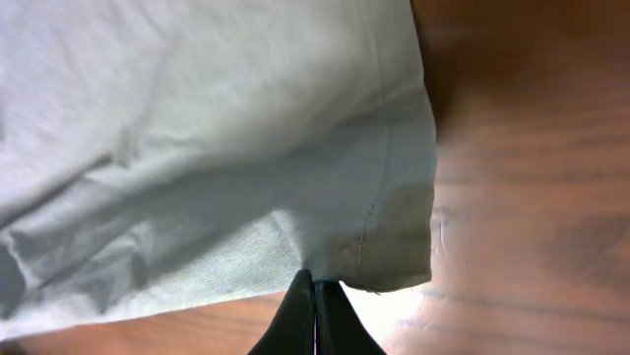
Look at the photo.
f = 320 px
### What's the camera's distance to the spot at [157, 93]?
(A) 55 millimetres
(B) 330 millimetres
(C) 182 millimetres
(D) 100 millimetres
(C) 182 millimetres

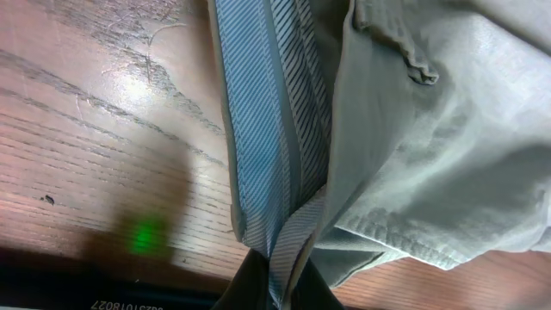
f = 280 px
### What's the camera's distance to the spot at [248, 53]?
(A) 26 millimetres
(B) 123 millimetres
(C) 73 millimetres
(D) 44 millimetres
(B) 123 millimetres

